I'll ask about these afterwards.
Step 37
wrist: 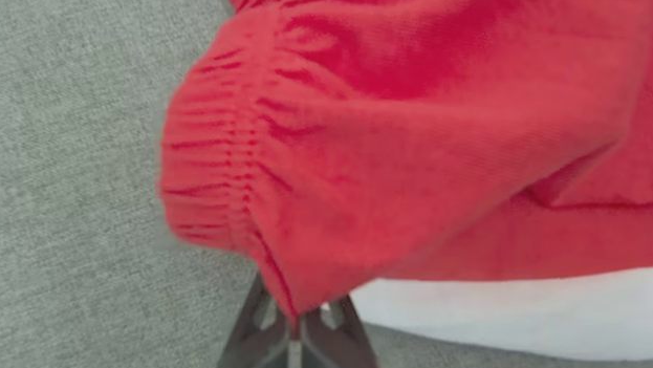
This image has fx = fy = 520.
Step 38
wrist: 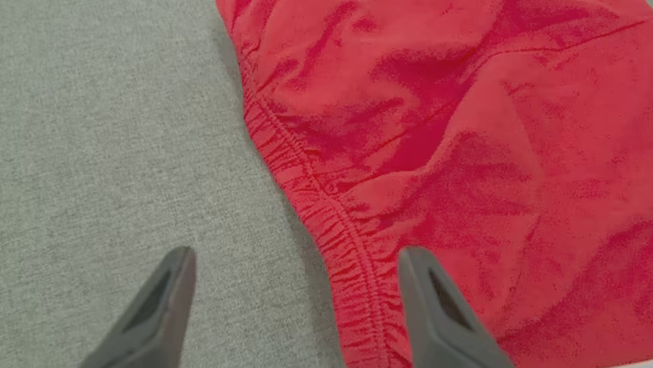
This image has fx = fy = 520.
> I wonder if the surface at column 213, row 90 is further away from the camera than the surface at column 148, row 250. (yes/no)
Yes
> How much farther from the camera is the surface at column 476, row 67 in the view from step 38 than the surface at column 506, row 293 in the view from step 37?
9.9 centimetres
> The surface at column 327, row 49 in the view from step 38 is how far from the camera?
~21.0 centimetres
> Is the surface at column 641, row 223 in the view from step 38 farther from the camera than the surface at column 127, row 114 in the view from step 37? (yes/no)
Yes
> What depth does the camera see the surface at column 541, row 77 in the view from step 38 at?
~23.9 centimetres
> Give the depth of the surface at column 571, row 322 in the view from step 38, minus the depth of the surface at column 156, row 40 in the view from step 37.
3.9 centimetres
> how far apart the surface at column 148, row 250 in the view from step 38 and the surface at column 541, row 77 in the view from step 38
~18.5 centimetres
